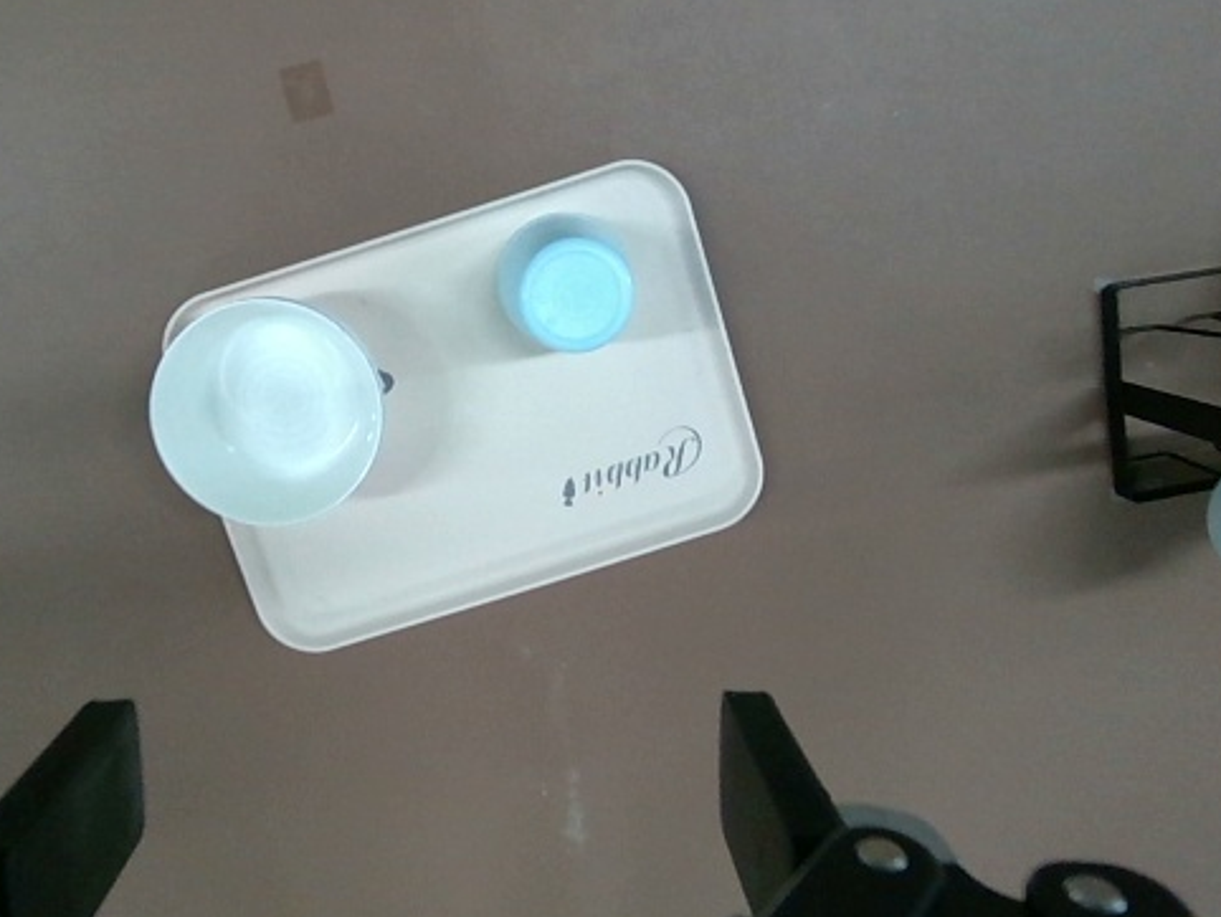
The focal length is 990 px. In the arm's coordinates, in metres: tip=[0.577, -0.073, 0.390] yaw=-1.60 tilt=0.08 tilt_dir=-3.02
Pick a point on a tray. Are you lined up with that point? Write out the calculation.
Tray: at (530, 469)
Where the gripper would land: (470, 334)
Error right in the image ≈ 0.033 m
Error up in the image ≈ -0.080 m
Image right, in the arm's axes = (cos(yaw), sin(yaw)) = (cos(-1.60), sin(-1.60)) = (-0.029, -1.000)
Image up, in the arm's axes = (-sin(yaw), cos(yaw)) = (1.000, -0.029)
Move = error right × image right + error up × image up = 0.033 × (-0.029, -1.000) + (-0.080) × (1.000, -0.029) = (-0.081, -0.031) m
Target = tip + move = (0.577, -0.073) + (-0.081, -0.031) = (0.496, -0.104) m
Distance to move = √((-0.081)² + (-0.031)²) = 0.087 m
Lined up (within 0.02 m)? 0.087 ≥ 0.02, so no
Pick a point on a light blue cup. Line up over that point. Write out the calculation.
Light blue cup: at (566, 279)
Where the gripper would land: (470, 334)
Error right in the image ≈ 0.049 m
Error up in the image ≈ 0.039 m
Image right, in the arm's axes = (cos(yaw), sin(yaw)) = (cos(-1.60), sin(-1.60)) = (-0.029, -1.000)
Image up, in the arm's axes = (-sin(yaw), cos(yaw)) = (1.000, -0.029)
Move = error right × image right + error up × image up = 0.049 × (-0.029, -1.000) + 0.039 × (1.000, -0.029) = (0.038, -0.050) m
Target = tip + move = (0.577, -0.073) + (0.038, -0.050) = (0.615, -0.123) m
Distance to move = √(0.038² + (-0.050)²) = 0.063 m
Lined up already (within 0.02 m)? 0.063 ≥ 0.02, so no
